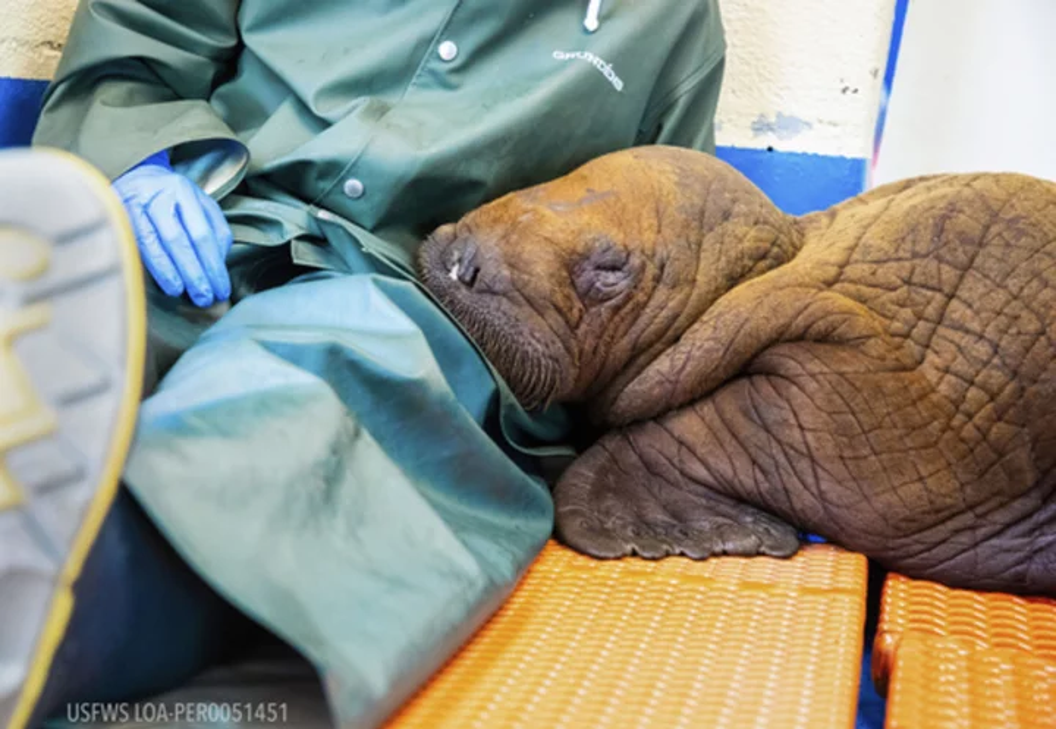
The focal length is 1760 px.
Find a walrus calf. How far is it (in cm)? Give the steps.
Location: (781, 363)
Opposite edges: (420, 270), (1053, 429)
Apparent size = sqrt((1053 - 420)^2 + (429 - 270)^2) = 653 px
Physical size ≈ 50.7 cm
Depth = focal length * physical size / apparent size = 1760 * 50.7 / 653 = 136.6 cm
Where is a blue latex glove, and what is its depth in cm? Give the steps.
Location: (178, 231)
Opposite edges: (140, 163), (216, 301)
Apparent size = sqrt((216 - 140)^2 + (301 - 163)^2) = 158 px
Physical size ≈ 11.8 cm
Depth = focal length * physical size / apparent size = 1760 * 11.8 / 158 = 131.4 cm
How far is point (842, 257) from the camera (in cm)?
137.7
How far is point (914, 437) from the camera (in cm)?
132.2
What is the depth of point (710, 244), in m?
1.404
